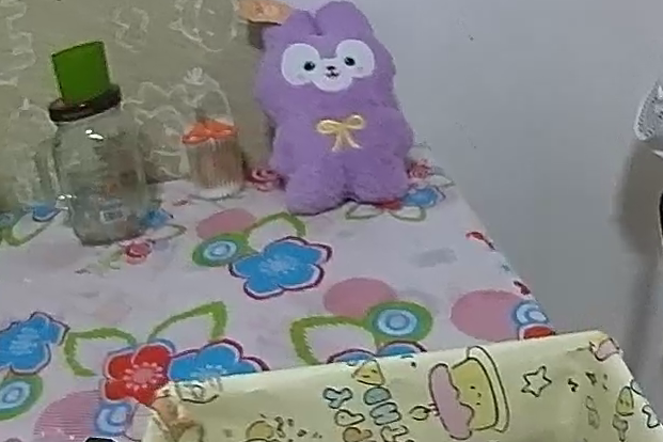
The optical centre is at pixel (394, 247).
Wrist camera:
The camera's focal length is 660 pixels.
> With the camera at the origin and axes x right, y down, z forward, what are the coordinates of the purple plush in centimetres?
[-6.5, -17.0, 60.0]
